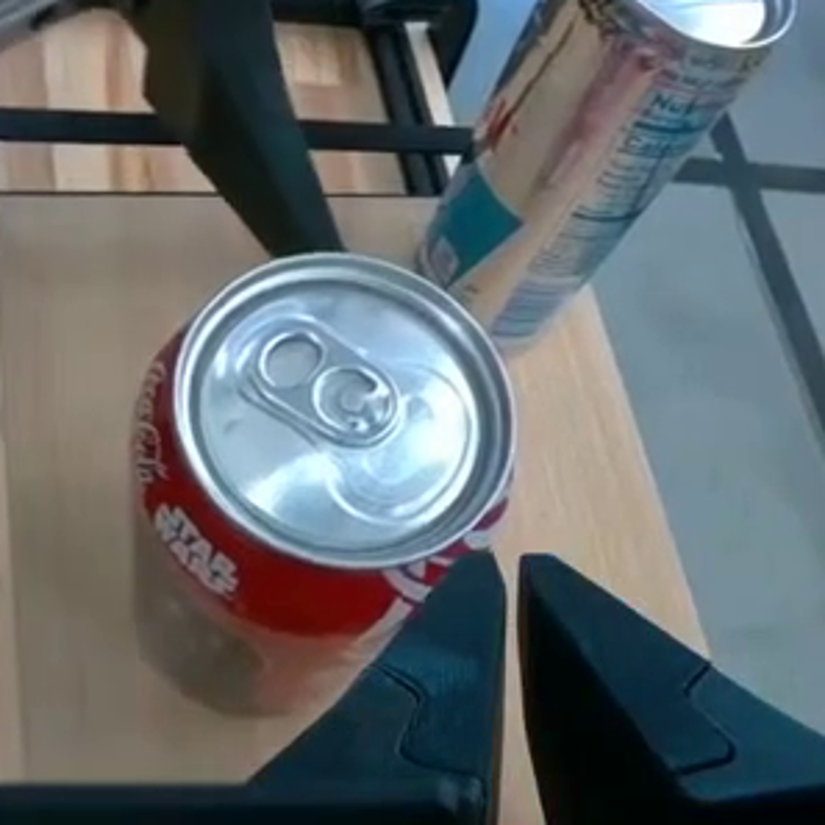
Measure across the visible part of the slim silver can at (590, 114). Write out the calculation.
Actual size ~ 5.0 cm
Edge pixels: (512, 56), (673, 176)
Size in pixels = sqrt((673 - 512)**2 + (176 - 56)**2) = 201 px
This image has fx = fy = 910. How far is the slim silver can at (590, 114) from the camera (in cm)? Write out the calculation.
Depth = focal length * actual size / size in pixels = 910 * 5.0 / 201 = 22.6 cm
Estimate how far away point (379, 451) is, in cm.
14.0
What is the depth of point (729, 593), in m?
1.493
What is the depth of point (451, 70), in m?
0.580
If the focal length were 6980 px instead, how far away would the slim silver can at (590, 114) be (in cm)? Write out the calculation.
Depth = focal length * actual size / size in pixels = 6980 * 5.0 / 201 = 173.6 cm
